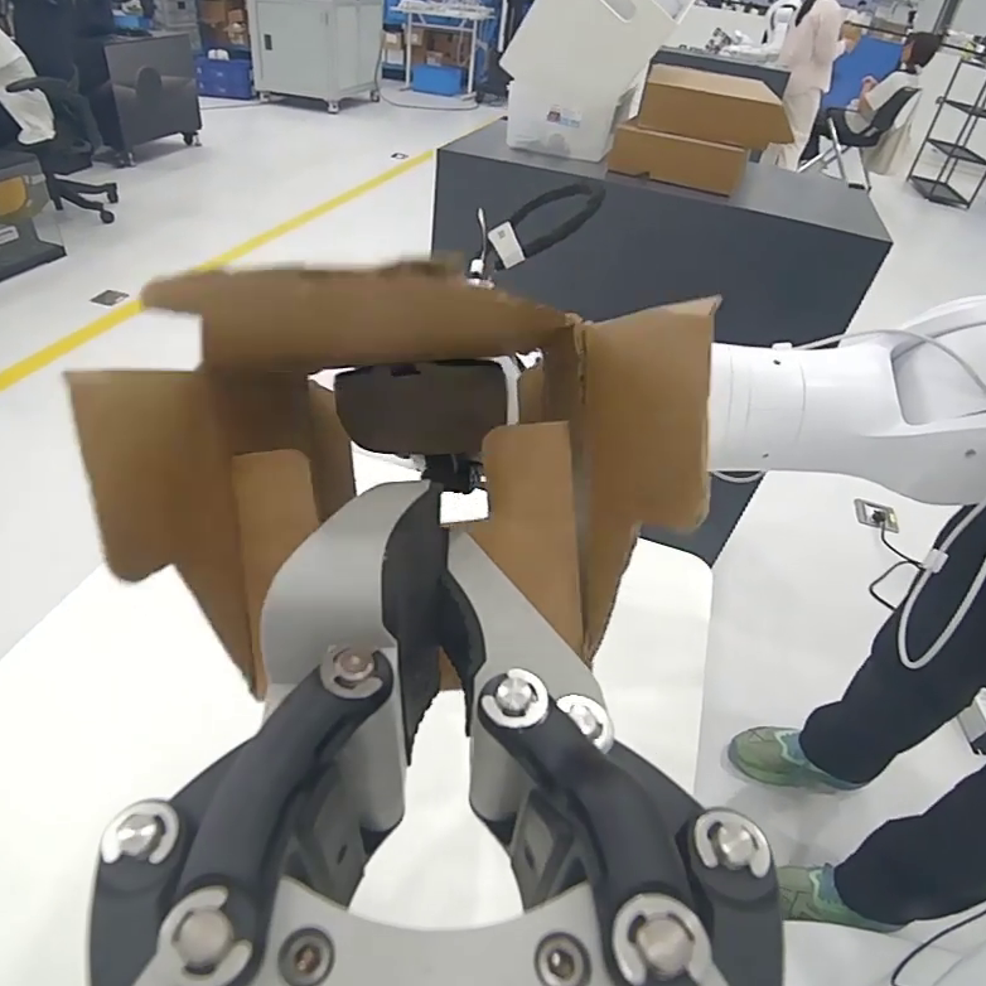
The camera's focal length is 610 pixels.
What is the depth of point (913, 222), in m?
4.26
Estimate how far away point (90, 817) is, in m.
0.44
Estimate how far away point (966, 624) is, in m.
0.73
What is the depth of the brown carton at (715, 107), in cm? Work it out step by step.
Real span ~ 22.7 cm
Edge pixels: (643, 92), (789, 124)
Span in the image = sqrt((789 - 643)**2 + (124 - 92)**2) = 149 px
Distance = focal length * real span / span in the image = 610 * 22.7 / 149 = 92.9 cm
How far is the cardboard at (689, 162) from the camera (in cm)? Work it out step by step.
Real span ~ 21.2 cm
Edge pixels: (613, 143), (741, 175)
Span in the image = sqrt((741 - 613)**2 + (175 - 143)**2) = 132 px
Distance = focal length * real span / span in the image = 610 * 21.2 / 132 = 98.0 cm
